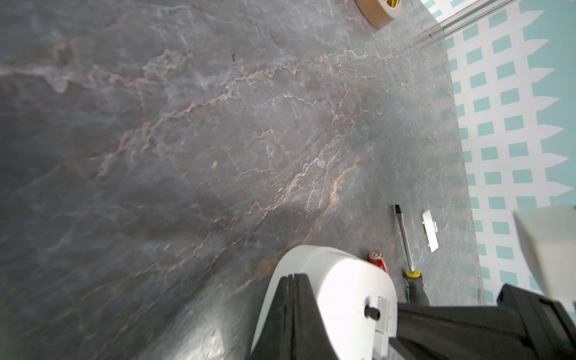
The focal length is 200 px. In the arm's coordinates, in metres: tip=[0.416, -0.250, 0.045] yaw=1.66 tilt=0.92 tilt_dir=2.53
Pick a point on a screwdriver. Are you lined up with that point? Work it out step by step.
Screwdriver: at (417, 295)
Where the gripper would land if it went straight down: (257, 274)
Offset right in the image ≈ 0.195 m
Offset up in the image ≈ -0.051 m
Image right, in the arm's axes = (cos(yaw), sin(yaw)) = (cos(1.66), sin(1.66)) = (-0.089, 0.996)
Image up, in the arm's axes = (-sin(yaw), cos(yaw)) = (-0.996, -0.089)
Move = offset right × image right + offset up × image up = 0.195 × (-0.089, 0.996) + (-0.051) × (-0.996, -0.089) = (0.033, 0.199) m
Target = tip + move = (0.416, -0.250) + (0.033, 0.199) = (0.449, -0.051) m
Distance to move = √(0.033² + 0.199²) = 0.202 m
Lined up (within 0.02 m)? 0.202 ≥ 0.02, so no
